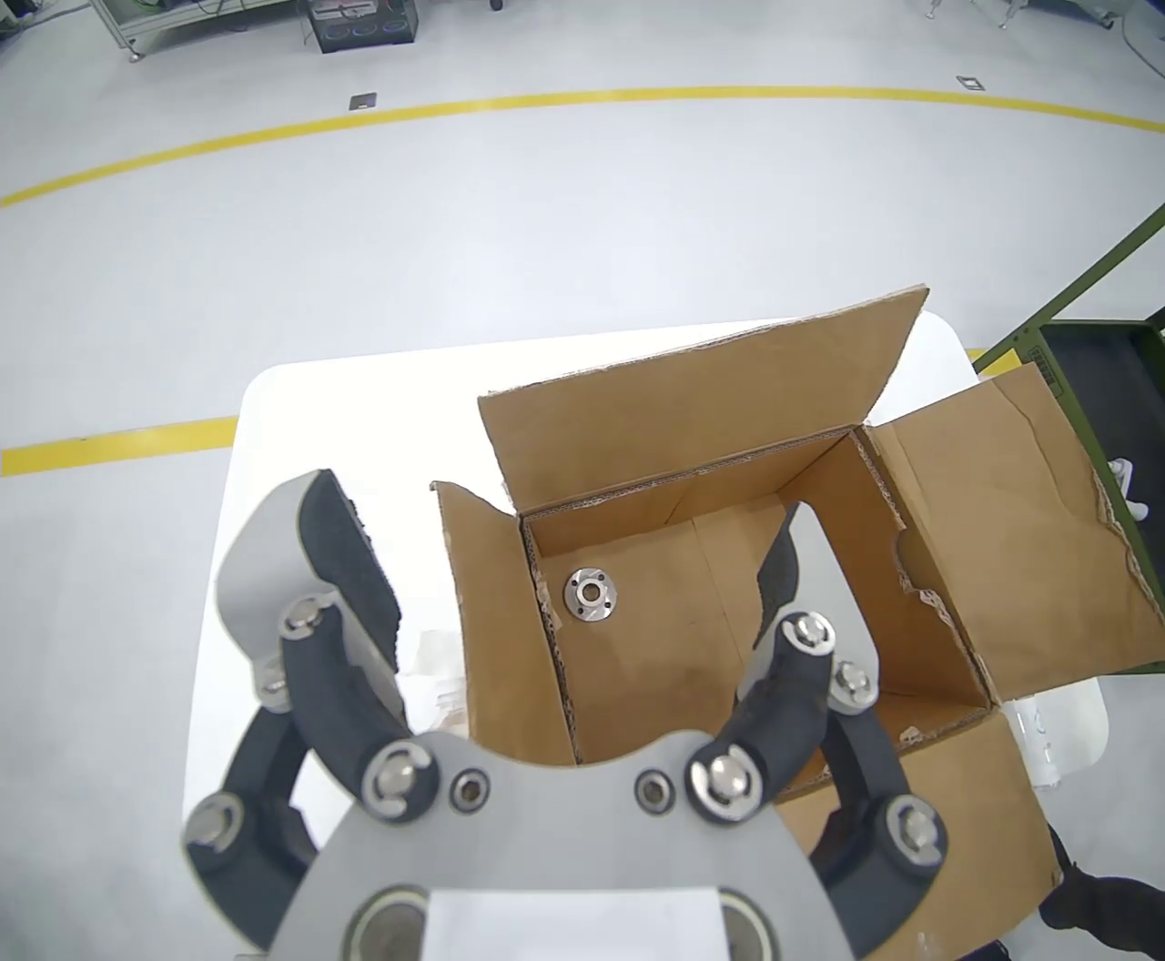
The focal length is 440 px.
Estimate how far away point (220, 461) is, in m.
1.201
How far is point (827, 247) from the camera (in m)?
1.488
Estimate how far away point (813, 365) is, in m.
0.297
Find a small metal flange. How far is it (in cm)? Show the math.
Position in the image: (588, 593)
Edges: (590, 568), (590, 622)
Size in the image = 622 − 568 = 54 px
True size ≈ 5.7 cm
Distance = focal length × true size / size in the image = 440 × 5.7 / 54 = 46.4 cm
